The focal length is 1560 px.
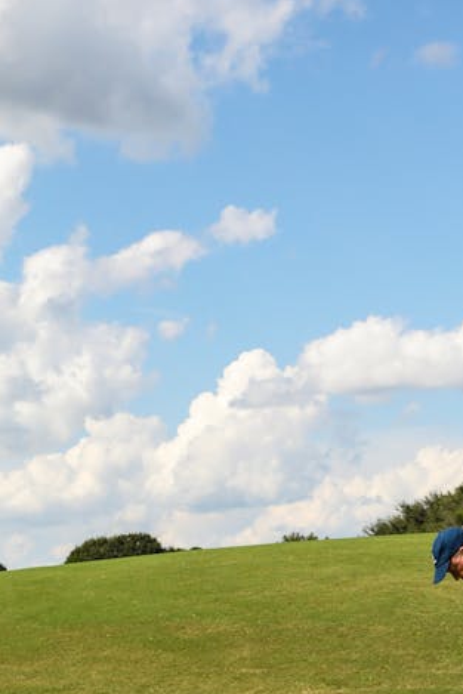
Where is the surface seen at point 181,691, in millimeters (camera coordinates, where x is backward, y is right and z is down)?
(-29738, -971, 6690)

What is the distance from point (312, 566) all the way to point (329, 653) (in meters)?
9.06

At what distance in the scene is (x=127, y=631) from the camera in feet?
114

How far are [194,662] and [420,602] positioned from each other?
252 inches

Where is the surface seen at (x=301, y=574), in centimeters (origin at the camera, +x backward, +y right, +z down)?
(-3984, 180, 588)

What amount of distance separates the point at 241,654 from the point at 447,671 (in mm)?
4497

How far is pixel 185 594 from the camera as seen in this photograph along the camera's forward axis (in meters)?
38.4

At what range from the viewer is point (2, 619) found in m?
37.0

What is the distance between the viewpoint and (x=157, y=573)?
137 feet

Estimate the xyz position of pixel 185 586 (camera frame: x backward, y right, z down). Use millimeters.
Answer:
(-39415, -1168, 6131)

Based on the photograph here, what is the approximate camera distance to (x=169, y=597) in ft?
125

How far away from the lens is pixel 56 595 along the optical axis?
3958cm

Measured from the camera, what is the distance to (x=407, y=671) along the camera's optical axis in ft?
100

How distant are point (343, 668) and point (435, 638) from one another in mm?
2731

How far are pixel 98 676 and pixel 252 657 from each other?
3.28m

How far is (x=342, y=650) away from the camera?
3227cm

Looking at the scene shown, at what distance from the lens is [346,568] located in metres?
40.3

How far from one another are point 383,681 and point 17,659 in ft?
27.2
